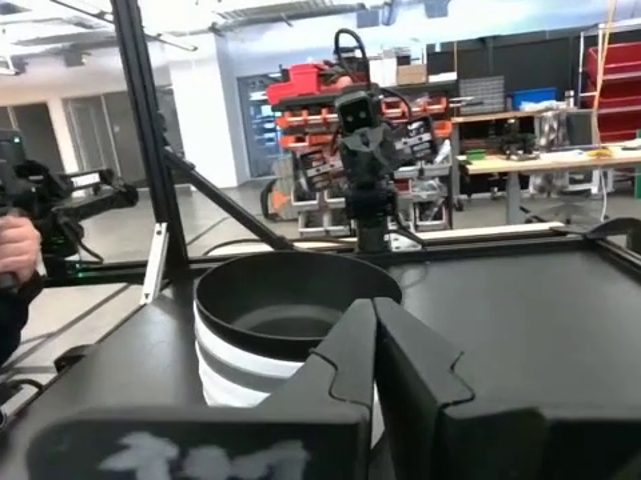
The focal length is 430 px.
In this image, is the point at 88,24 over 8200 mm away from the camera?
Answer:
No
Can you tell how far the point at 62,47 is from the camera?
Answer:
Around 453.0 cm.
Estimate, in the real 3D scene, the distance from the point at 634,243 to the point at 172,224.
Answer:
About 78.6 cm.
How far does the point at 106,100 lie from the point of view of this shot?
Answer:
Roughly 468.3 cm from the viewpoint.
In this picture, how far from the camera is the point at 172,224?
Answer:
78.0 cm, roughly.
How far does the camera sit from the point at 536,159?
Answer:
I'd say 244.3 cm.
